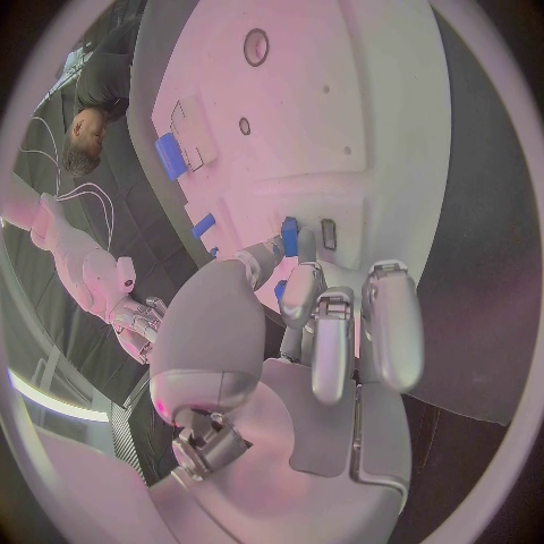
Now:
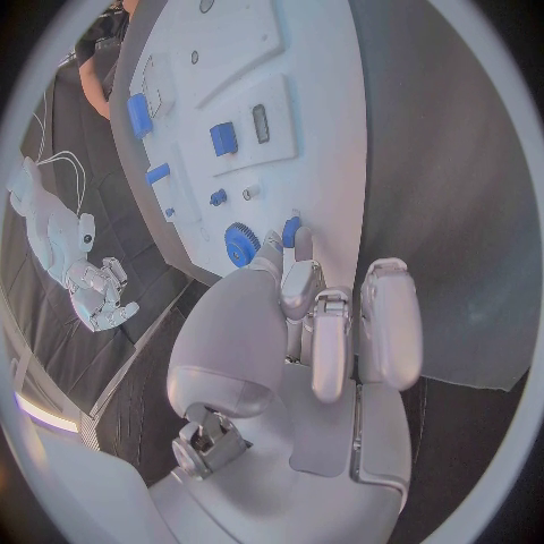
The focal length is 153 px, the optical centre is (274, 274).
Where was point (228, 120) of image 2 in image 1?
[291, 212]
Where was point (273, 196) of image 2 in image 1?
[330, 280]
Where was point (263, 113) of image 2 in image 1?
[333, 227]
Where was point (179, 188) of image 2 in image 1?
[226, 237]
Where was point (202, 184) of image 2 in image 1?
[253, 241]
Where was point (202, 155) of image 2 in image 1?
[255, 222]
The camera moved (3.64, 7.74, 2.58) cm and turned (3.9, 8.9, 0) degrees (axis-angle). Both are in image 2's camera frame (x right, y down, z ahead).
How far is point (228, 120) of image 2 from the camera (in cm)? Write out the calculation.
Match in image 1: (291, 212)
Lens distortion: too large to triangulate
Estimated depth ≈ 11.1 cm
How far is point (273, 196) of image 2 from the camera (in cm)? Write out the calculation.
Match in image 1: (330, 280)
Lens distortion: too large to triangulate
Estimated depth ≈ 14.3 cm
